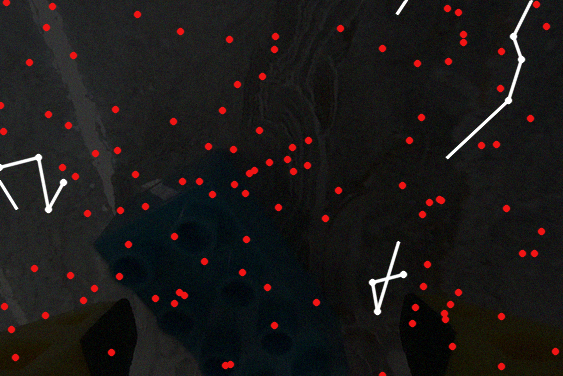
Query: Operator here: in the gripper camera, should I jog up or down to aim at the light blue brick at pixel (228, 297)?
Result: Up.
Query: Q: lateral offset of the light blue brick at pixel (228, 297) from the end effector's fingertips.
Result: Left 0.8 cm.
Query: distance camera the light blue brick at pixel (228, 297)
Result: 8.0 cm.
